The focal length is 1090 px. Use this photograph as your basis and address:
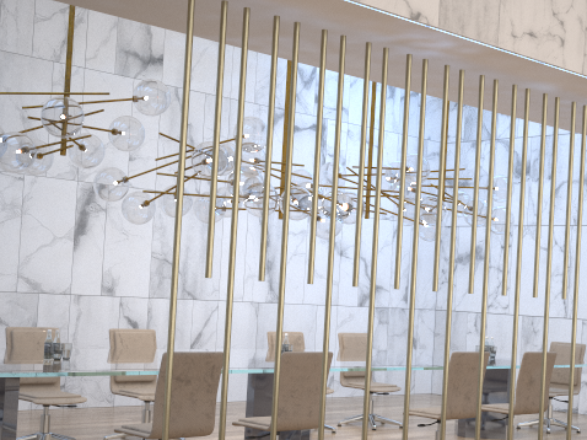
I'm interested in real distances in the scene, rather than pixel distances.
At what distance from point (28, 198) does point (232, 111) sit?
293 centimetres

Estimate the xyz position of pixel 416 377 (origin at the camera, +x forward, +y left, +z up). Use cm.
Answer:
(1582, -181, -232)

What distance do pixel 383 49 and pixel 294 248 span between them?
990 cm

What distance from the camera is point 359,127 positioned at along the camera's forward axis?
15106 mm

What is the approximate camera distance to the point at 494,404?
10.0 m

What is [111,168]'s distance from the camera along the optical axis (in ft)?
29.6

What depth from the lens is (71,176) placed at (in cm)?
1226

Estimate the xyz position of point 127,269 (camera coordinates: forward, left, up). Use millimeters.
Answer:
(12691, 1888, -575)

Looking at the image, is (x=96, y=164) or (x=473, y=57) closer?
(x=473, y=57)

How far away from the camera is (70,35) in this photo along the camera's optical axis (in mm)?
8303

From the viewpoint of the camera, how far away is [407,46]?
4.64 m

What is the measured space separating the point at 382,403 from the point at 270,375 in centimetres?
519

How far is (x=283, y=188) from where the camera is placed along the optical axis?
961 cm

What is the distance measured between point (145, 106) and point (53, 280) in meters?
4.24

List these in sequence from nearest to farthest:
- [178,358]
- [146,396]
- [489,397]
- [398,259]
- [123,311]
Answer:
[398,259] < [178,358] < [146,396] < [489,397] < [123,311]

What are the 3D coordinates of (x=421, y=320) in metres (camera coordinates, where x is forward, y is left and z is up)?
(15.90, -1.89, -1.47)

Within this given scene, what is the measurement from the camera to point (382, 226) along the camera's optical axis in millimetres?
15386

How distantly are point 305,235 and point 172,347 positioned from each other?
1068 cm

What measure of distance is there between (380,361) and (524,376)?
1.33 meters

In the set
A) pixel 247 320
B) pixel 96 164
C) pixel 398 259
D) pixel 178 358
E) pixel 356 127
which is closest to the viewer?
pixel 398 259

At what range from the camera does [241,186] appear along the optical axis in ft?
27.7

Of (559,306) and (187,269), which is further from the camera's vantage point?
(559,306)

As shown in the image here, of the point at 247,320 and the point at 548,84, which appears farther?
the point at 247,320
